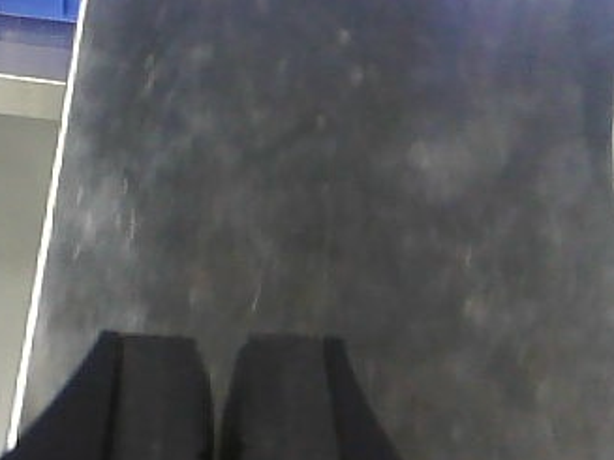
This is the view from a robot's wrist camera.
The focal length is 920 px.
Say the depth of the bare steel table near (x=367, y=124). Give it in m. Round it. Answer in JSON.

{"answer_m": 0.30}

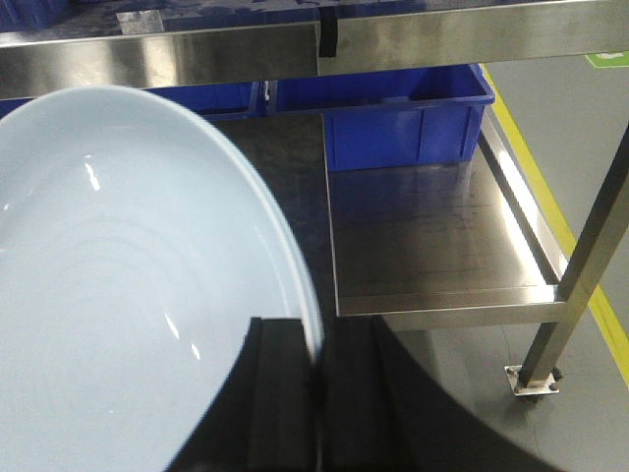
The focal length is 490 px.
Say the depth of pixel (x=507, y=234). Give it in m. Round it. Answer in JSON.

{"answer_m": 0.99}

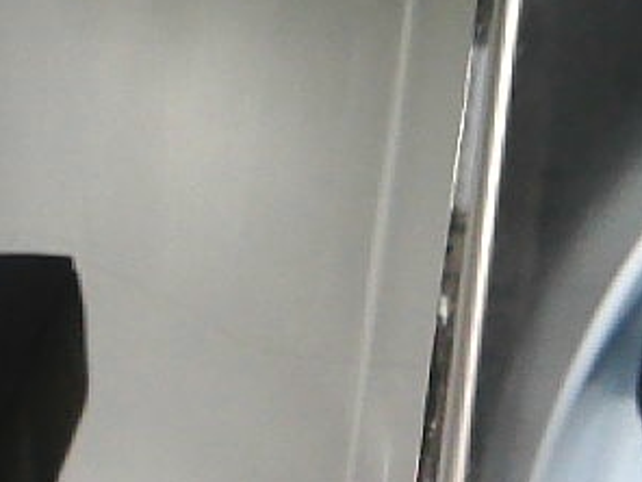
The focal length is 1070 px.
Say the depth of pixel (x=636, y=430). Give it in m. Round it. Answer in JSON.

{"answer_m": 0.14}

